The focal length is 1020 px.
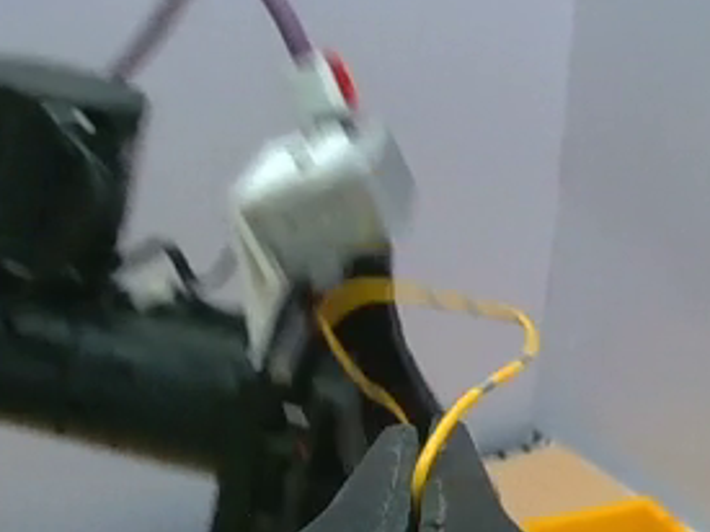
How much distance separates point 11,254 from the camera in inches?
12.65

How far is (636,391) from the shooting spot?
34.69 inches

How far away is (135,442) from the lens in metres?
0.34

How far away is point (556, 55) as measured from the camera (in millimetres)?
895

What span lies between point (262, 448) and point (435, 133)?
56.7 centimetres

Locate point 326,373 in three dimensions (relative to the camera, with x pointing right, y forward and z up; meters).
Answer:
(-0.008, 0.306, -0.032)

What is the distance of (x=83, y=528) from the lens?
0.80m

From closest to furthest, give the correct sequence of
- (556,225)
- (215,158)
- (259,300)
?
(259,300), (215,158), (556,225)

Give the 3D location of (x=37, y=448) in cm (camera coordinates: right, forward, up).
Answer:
(-22.8, 75.9, -13.3)

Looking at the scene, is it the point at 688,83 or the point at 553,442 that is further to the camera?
the point at 553,442

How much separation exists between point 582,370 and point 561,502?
0.13 metres

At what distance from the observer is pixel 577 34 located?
2.918 feet

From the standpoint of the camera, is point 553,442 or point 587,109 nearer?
point 587,109

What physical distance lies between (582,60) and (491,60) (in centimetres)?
8.7

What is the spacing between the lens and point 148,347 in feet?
1.10

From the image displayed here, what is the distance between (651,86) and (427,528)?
77.5 centimetres

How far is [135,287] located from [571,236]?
0.64 metres

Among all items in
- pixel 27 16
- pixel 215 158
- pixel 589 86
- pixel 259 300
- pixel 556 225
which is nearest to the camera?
pixel 259 300

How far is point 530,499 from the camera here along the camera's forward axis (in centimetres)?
87.7

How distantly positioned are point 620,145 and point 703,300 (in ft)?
0.51

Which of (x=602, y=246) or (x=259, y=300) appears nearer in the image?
(x=259, y=300)

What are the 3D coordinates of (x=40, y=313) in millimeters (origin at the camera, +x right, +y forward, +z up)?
(-99, 335, -16)

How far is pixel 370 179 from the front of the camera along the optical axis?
0.29 metres
